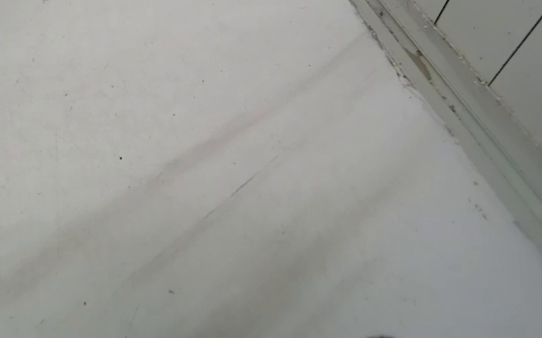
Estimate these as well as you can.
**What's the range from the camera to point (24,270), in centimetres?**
approximately 16.3 centimetres

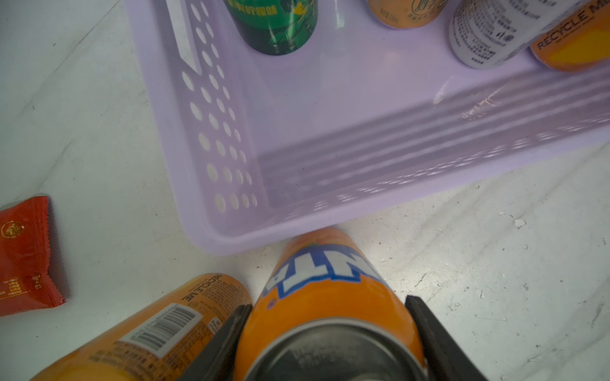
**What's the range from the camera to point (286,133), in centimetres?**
approximately 16.8 centimetres

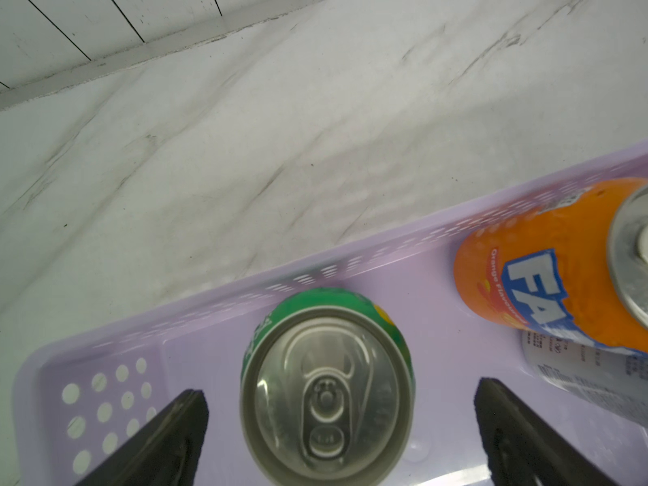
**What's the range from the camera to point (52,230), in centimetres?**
approximately 21.1 centimetres

